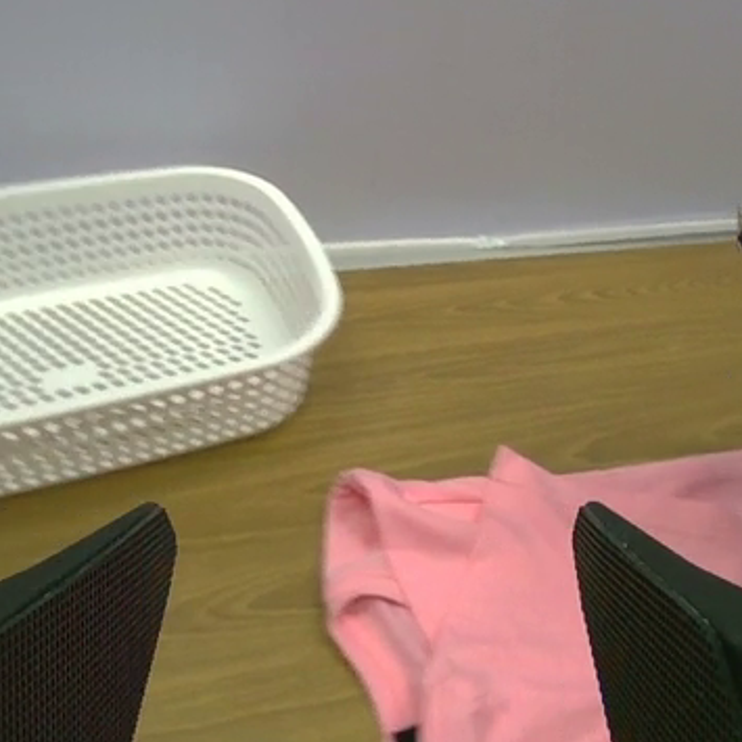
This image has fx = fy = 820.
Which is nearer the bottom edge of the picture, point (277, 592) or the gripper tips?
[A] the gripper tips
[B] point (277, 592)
B
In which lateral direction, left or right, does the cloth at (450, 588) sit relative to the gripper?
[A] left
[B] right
B
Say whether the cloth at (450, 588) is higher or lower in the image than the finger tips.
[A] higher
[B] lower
B
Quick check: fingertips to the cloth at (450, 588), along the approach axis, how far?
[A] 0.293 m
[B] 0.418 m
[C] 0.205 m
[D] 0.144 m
D
